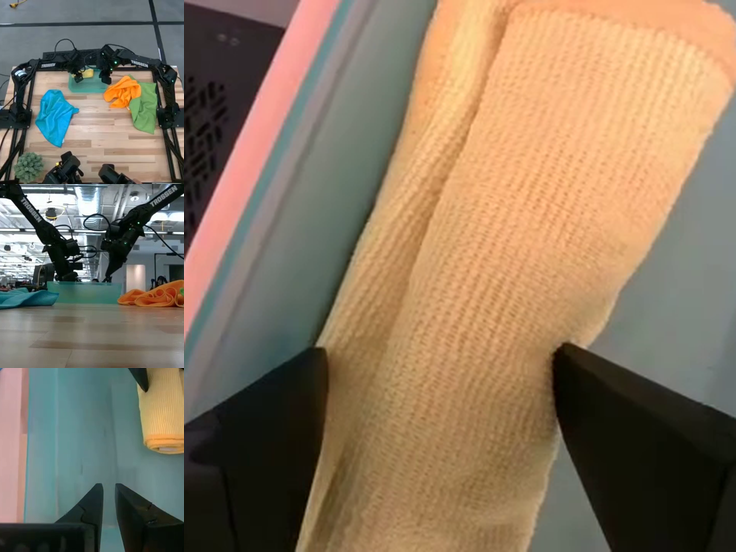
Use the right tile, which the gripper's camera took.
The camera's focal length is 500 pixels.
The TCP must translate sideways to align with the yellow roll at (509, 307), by 0.5 in right.
